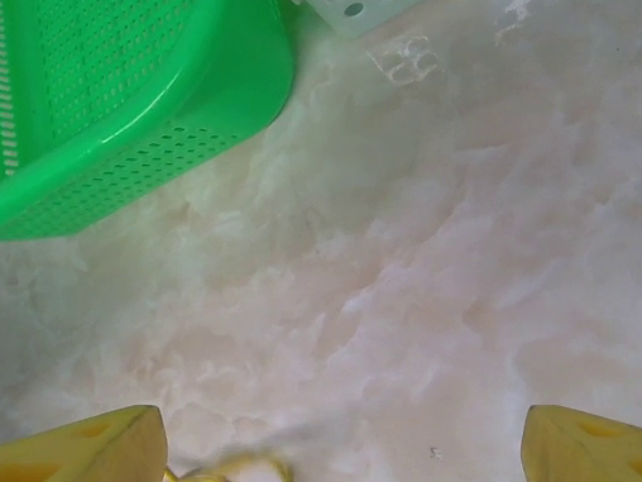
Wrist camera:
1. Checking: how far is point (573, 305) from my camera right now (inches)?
roughly 7.1 inches
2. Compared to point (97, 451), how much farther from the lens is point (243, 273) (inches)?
roughly 7.0 inches
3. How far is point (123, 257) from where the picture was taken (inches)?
roughly 11.7 inches
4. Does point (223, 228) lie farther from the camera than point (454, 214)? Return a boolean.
true
